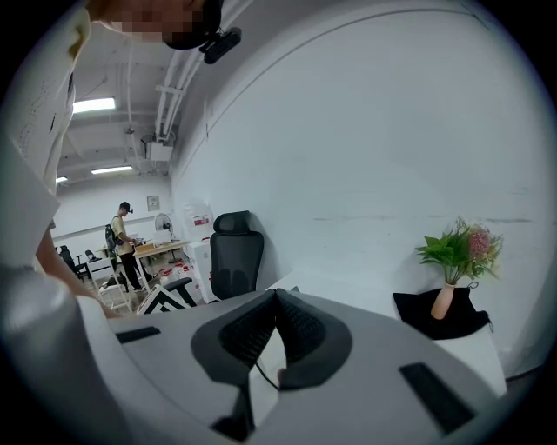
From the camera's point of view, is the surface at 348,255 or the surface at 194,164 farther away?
The surface at 194,164, by depth.
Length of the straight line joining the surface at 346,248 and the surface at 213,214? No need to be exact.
I get 135 centimeters.
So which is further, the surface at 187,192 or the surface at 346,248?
That's the surface at 187,192.
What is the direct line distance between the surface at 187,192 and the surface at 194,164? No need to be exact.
About 67 centimeters, straight-line.
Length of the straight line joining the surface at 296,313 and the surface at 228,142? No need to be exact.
About 127 centimeters.
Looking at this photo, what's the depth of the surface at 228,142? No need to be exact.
Its depth is about 98 centimeters.
